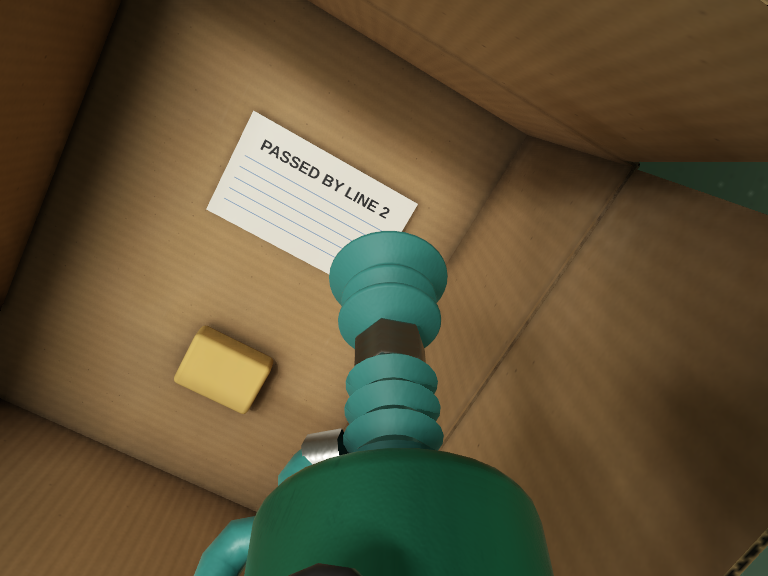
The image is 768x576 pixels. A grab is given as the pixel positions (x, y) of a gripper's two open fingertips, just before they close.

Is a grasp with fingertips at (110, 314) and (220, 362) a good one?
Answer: No

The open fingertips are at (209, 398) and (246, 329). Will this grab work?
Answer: Yes

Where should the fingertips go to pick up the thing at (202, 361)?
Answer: [[172, 341], [281, 385]]

